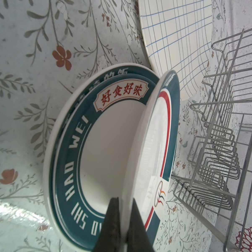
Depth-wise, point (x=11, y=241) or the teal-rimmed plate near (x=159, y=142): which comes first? Point (x=11, y=241)
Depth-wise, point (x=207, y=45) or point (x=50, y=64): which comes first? Point (x=50, y=64)
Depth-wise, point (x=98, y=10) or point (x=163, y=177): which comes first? Point (x=98, y=10)
